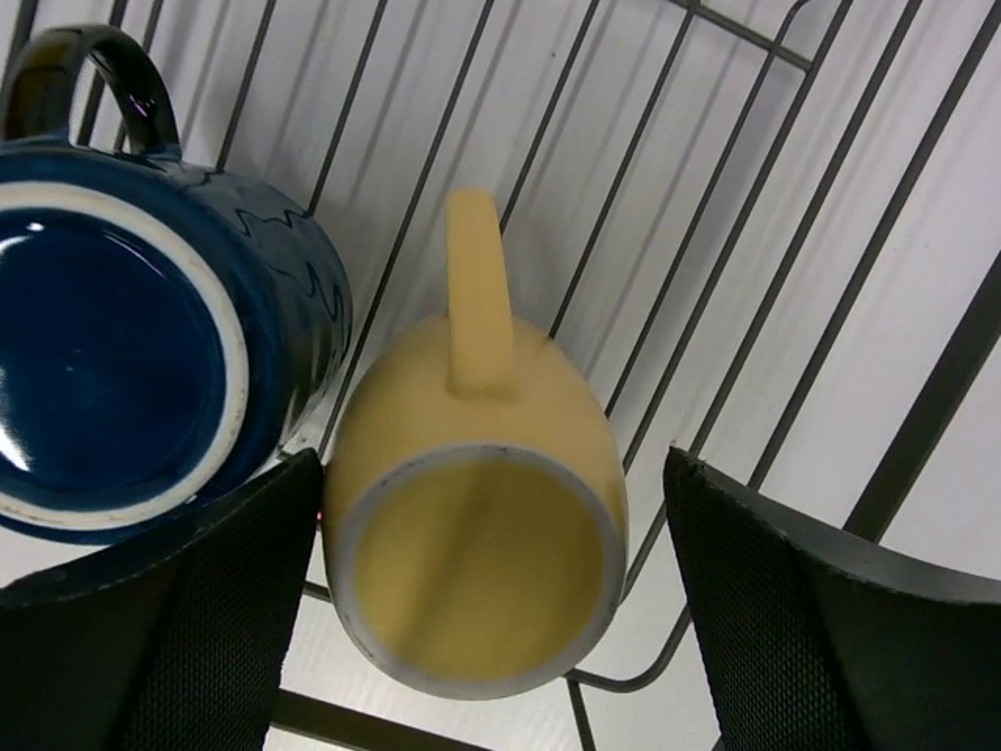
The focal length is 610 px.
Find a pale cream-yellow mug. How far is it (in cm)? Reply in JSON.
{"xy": [468, 596], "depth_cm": 11.7}
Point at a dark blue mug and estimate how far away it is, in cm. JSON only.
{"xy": [125, 360], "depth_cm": 12.3}
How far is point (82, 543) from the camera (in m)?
0.129
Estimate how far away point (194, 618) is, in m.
0.086
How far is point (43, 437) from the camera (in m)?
0.123
